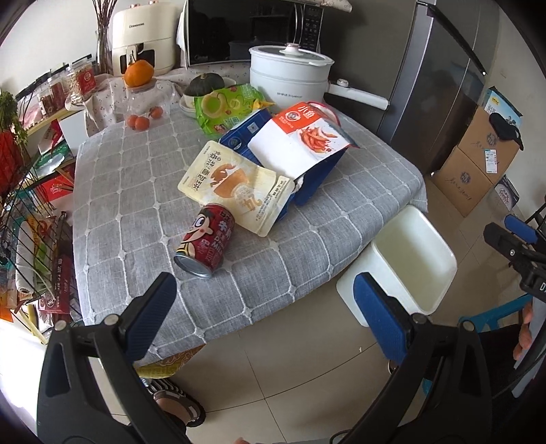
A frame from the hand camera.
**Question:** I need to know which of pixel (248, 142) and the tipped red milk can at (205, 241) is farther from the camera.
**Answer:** pixel (248, 142)

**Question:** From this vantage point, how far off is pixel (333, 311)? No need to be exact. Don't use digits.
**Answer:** fifty-three centimetres

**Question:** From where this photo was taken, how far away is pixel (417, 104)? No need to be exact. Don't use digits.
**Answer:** forty-nine centimetres

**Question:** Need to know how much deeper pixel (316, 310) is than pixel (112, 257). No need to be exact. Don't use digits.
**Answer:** twenty-nine centimetres

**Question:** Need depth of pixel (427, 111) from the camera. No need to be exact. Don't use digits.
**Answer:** fifty-four centimetres

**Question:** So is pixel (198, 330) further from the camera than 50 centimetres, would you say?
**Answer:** no

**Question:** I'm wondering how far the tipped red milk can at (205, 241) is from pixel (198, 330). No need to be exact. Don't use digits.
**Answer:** twelve centimetres

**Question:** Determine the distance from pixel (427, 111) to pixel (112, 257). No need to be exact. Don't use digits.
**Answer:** ninety-nine centimetres

